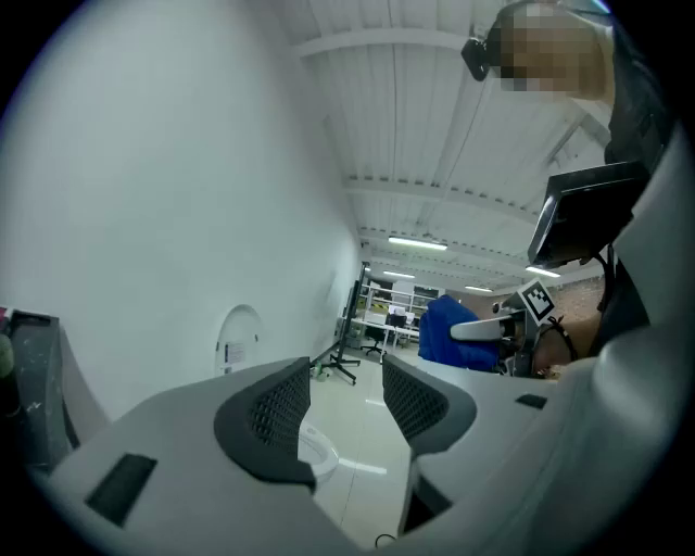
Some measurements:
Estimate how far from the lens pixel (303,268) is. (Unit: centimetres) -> It's 155.4 centimetres away.
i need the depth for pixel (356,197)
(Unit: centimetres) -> 288.1 centimetres.
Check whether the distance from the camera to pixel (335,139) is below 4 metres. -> yes
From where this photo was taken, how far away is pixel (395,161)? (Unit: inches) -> That's 74.7 inches.
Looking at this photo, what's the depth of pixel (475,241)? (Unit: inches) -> 128.6 inches.
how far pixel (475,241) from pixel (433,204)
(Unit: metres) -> 1.726 metres or so.
